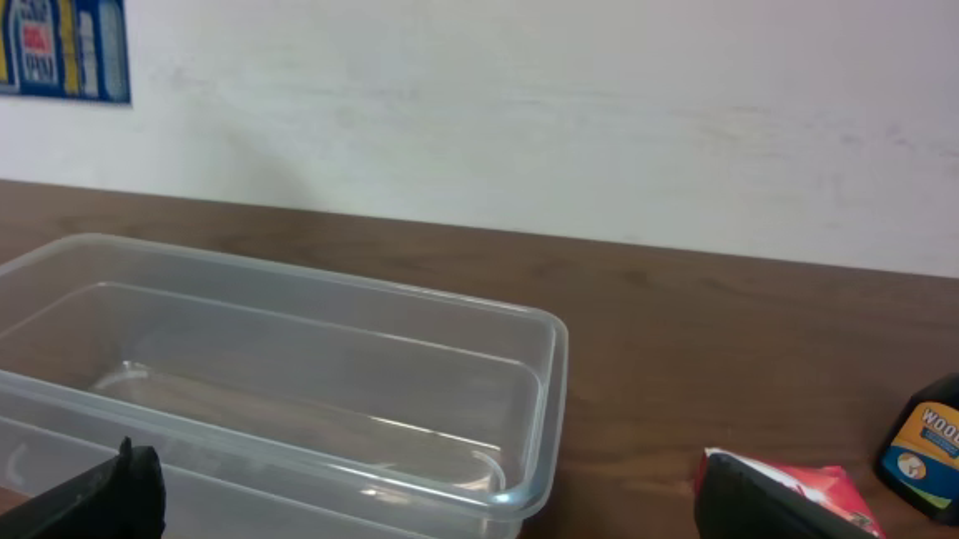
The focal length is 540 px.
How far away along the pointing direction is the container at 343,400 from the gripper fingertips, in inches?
Close to 8.6in.

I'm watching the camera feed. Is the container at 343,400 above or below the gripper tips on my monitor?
In the frame, the container at 343,400 is above the gripper tips.

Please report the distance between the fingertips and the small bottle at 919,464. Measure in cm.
34.1cm, roughly.

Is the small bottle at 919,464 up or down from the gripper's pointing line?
It's down in the gripper's frame.

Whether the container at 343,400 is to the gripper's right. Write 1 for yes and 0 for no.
0

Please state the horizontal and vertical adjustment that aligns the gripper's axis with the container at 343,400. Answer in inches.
You'd move 2.2in left and 5.3in down.

